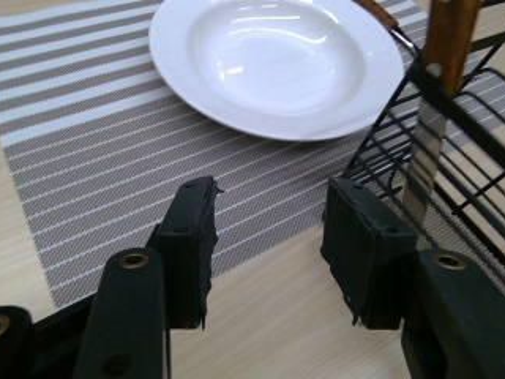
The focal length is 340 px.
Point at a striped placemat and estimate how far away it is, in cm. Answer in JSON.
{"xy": [104, 139], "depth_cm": 25.4}
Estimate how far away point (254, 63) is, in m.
0.304
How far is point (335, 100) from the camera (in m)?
0.283
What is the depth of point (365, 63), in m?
0.293
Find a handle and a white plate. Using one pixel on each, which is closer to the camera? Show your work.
Handle: at (445, 27), depth ≈ 11.4 cm
White plate: at (283, 67), depth ≈ 30.7 cm
Depths: 11.4 < 30.7
Closer to the camera: handle
